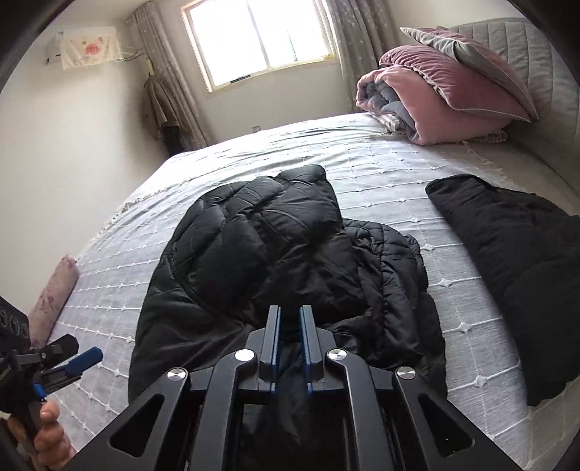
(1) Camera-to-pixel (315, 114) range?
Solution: 84.2 inches.
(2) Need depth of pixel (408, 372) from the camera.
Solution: 2.5 inches.
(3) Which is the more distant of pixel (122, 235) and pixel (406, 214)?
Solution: Pixel (122, 235).
